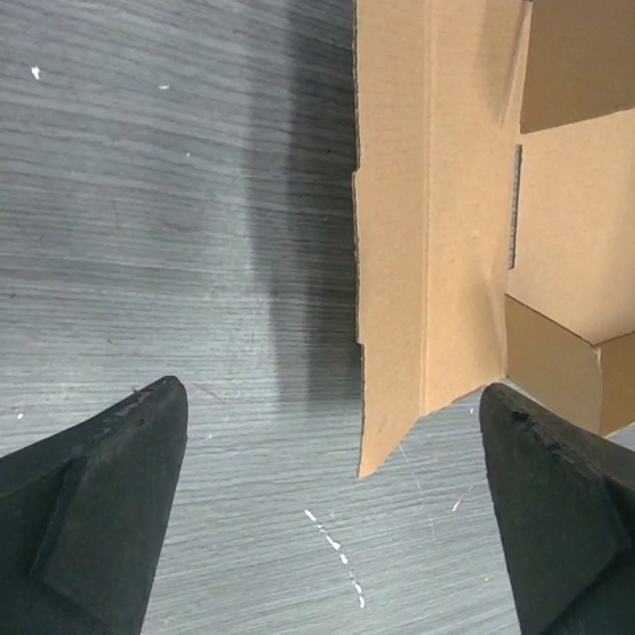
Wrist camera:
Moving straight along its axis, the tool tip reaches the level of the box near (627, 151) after 0.186 m.
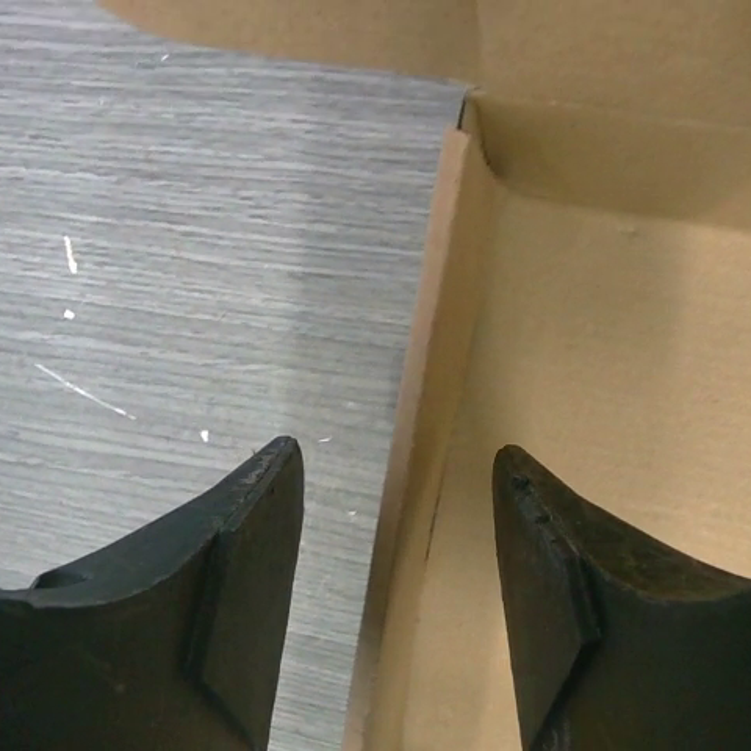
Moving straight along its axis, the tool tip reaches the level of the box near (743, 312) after 0.036 m.
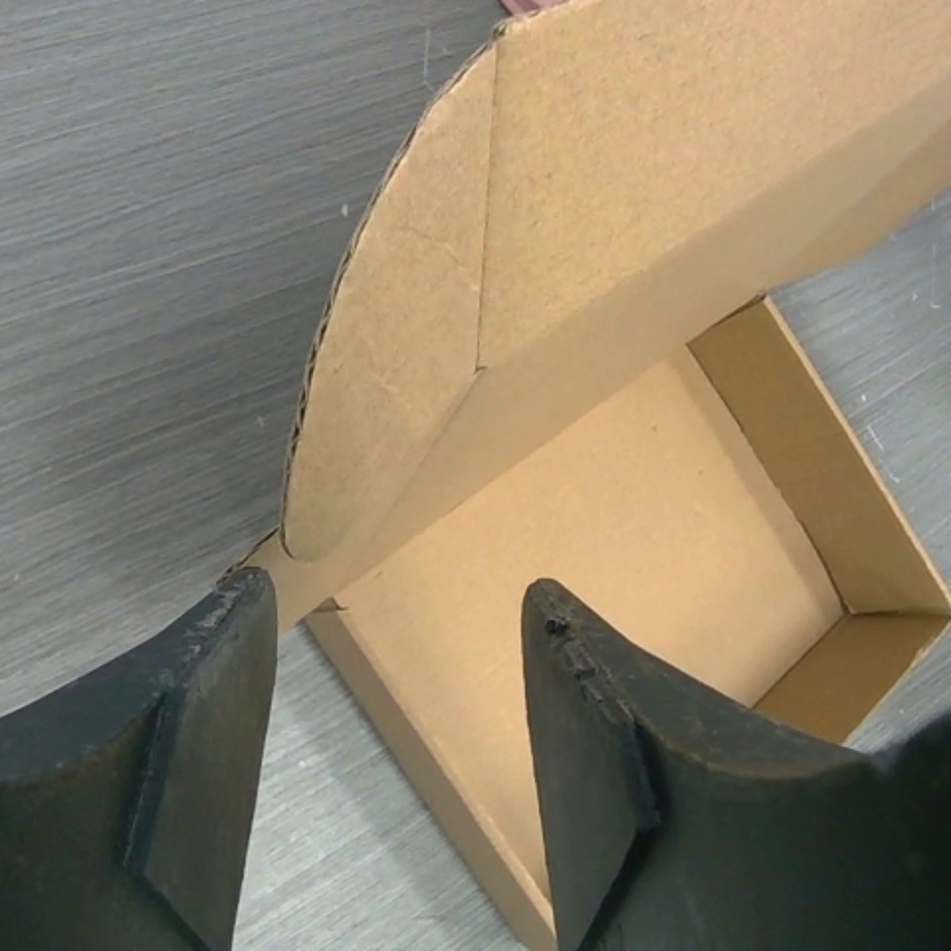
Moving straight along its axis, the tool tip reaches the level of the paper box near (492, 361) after 0.024 m.
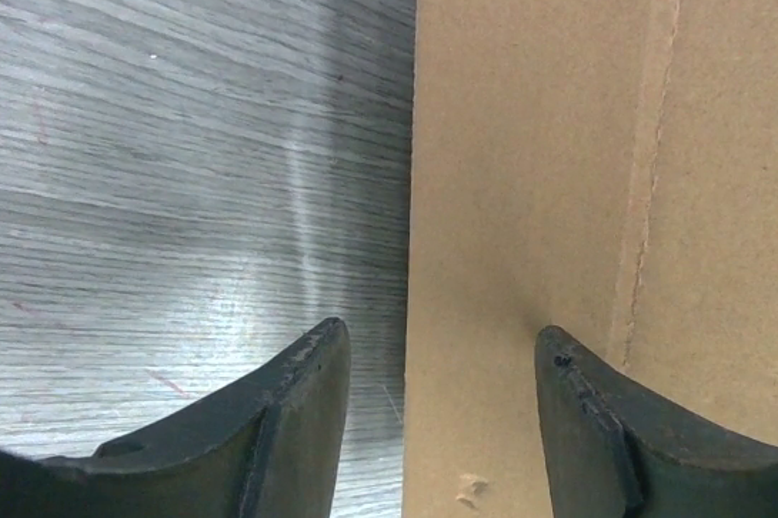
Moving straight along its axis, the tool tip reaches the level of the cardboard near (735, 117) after 0.015 m.
